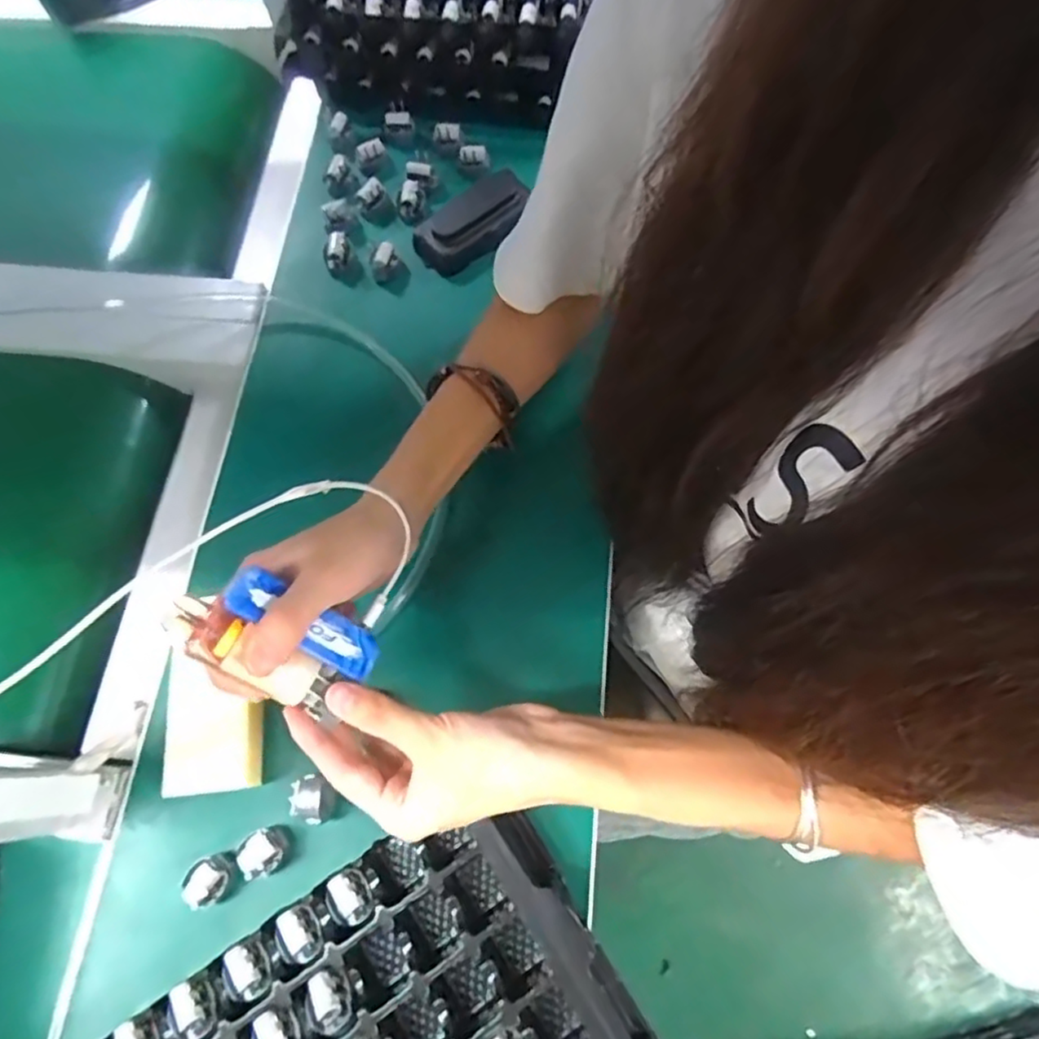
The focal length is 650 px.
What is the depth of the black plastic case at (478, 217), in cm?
54.7
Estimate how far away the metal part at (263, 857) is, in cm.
39.2
